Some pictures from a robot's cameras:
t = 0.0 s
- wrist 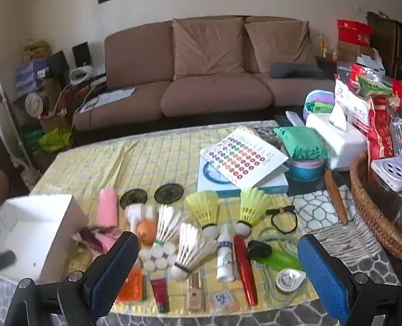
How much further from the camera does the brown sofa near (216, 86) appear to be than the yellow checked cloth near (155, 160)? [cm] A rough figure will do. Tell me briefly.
Estimated 60 cm.

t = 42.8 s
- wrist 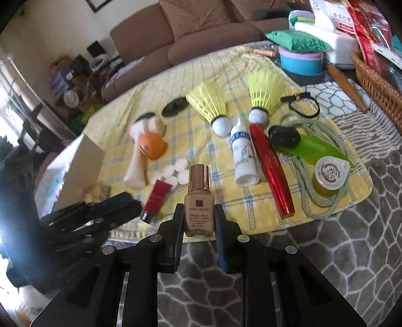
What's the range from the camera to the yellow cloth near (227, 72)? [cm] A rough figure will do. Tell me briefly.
Looks like 33 cm.

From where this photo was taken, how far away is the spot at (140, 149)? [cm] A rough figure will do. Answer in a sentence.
It's 23 cm away.

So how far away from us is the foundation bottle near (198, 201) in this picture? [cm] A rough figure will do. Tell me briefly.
Approximately 11 cm.

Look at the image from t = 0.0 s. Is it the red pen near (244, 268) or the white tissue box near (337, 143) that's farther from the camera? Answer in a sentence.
I'd go with the white tissue box.

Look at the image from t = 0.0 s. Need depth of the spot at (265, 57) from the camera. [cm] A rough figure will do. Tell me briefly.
Estimated at 139 cm.

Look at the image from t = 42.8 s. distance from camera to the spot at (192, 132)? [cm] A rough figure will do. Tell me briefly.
Close to 25 cm.

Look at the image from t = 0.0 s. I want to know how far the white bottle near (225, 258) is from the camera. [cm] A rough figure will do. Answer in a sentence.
That's 28 cm.

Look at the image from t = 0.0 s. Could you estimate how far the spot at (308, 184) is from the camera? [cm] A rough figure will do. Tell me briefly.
About 41 cm.

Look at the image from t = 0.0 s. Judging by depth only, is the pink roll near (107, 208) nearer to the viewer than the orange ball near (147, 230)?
No.

